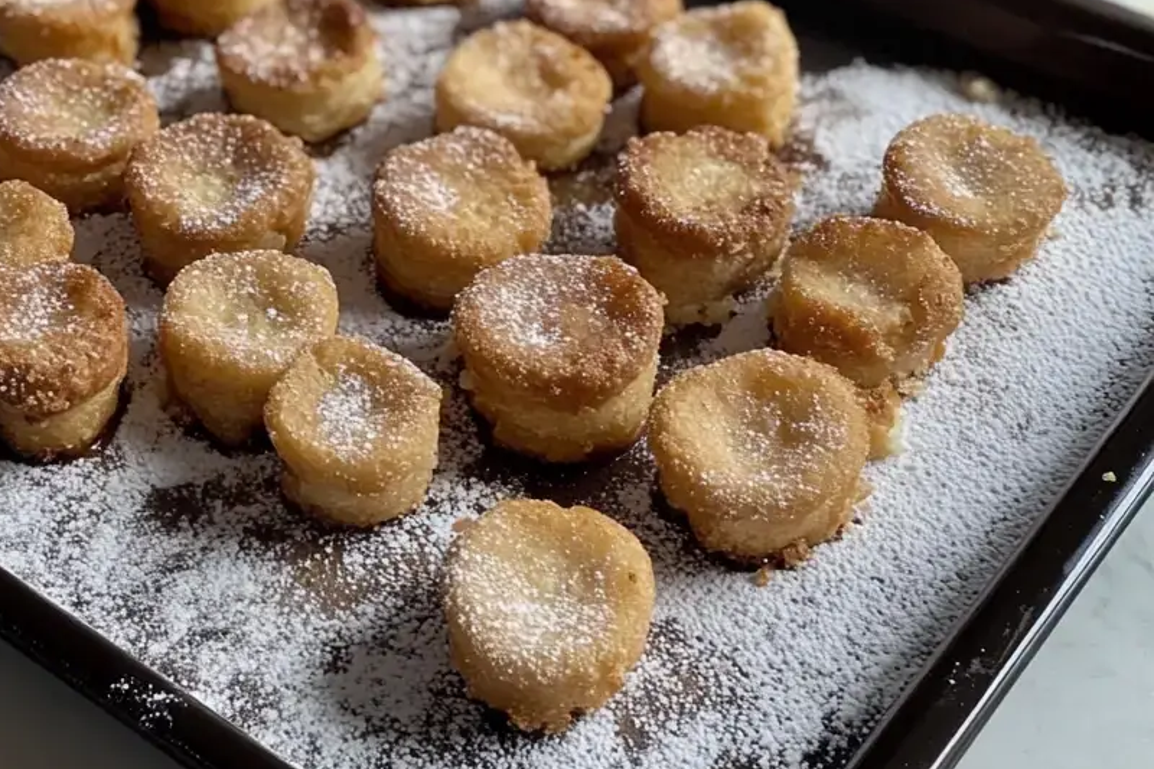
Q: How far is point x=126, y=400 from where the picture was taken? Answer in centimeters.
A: About 57.3 cm.
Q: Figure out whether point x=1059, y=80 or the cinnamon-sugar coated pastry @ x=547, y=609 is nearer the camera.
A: The cinnamon-sugar coated pastry @ x=547, y=609.
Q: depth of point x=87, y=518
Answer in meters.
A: About 0.544 m.
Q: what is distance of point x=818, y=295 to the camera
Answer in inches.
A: About 23.0 in.
